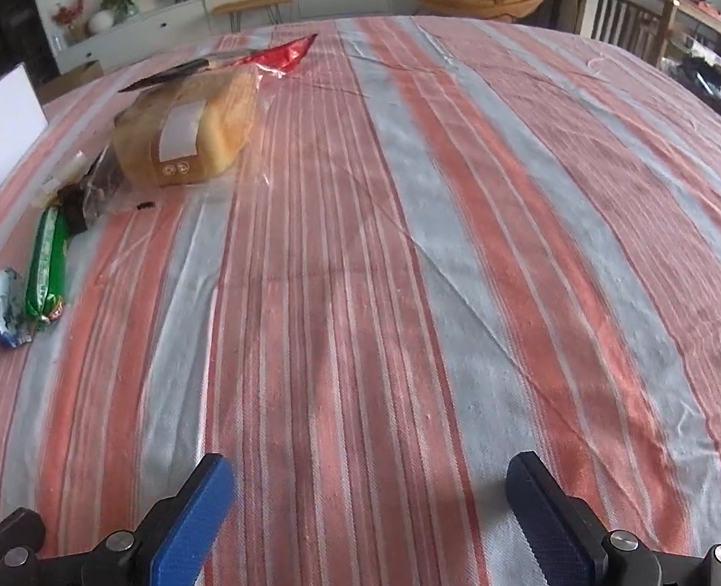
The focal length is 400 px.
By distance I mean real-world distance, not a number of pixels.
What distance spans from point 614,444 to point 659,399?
3.2cm

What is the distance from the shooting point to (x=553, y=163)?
0.711ft

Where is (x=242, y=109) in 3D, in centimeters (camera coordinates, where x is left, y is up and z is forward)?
(6.5, 10.5, 20.2)

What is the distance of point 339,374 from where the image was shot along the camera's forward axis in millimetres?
133

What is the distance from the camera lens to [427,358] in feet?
0.446

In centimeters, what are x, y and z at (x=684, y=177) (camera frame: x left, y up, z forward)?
(-24.5, 10.0, 22.3)

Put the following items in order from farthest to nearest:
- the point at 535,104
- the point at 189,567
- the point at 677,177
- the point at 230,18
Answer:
the point at 230,18 → the point at 535,104 → the point at 677,177 → the point at 189,567

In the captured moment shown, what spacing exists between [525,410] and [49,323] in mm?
213

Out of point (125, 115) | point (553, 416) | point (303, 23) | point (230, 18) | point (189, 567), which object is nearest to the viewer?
point (189, 567)

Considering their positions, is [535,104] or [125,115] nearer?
[125,115]

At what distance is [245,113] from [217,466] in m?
0.187

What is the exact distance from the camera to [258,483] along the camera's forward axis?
0.110 meters

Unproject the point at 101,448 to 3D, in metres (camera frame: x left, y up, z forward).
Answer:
(0.096, -0.053, 0.116)

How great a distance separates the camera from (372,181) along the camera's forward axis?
0.662 ft

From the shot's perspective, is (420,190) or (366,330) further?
(420,190)

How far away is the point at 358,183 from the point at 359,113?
0.086 m

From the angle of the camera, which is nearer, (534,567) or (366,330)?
(534,567)

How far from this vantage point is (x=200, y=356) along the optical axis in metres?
0.140

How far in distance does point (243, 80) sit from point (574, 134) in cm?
22.5

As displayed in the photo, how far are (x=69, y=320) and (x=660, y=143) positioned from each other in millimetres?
432

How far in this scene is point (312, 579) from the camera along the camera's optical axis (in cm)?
9.0

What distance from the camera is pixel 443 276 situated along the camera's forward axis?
0.159m

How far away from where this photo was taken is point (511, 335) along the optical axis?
14.0 centimetres
